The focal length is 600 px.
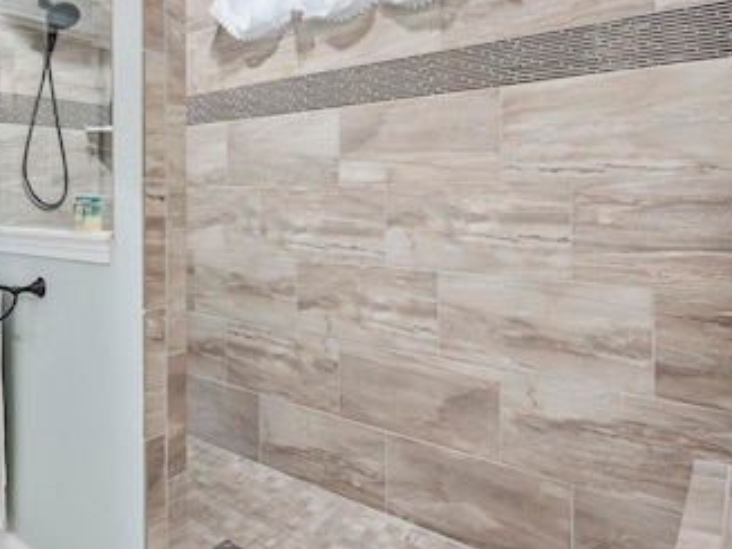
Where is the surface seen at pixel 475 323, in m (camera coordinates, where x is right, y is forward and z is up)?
(0.32, 2.08, -0.15)

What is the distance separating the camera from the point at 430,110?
6.84 ft

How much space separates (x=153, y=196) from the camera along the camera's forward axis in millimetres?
1298

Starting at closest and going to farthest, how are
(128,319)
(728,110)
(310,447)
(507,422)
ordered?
(128,319) < (728,110) < (507,422) < (310,447)

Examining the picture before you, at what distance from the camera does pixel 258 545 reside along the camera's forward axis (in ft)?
6.81

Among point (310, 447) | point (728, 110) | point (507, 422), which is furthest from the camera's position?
point (310, 447)

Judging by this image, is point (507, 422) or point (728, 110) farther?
point (507, 422)

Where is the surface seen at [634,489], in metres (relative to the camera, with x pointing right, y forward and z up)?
(0.69, 1.91, -0.57)

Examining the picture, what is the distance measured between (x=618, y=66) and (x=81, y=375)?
168cm

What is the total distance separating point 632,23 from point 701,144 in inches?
14.7

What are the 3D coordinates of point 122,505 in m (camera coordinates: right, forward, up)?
(-0.60, 1.44, -0.56)

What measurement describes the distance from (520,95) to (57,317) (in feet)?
4.97

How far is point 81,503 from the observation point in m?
1.52

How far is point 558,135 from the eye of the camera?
1889 mm

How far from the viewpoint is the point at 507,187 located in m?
1.98

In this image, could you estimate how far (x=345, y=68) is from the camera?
2240 millimetres

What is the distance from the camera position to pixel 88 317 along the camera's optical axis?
1.43m

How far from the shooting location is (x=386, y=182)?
2197 mm

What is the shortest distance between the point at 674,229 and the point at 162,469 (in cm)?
145

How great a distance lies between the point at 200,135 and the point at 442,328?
138 centimetres

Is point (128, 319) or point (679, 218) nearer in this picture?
point (128, 319)

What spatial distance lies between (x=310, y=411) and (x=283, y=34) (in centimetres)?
154

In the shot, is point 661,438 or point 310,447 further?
point 310,447
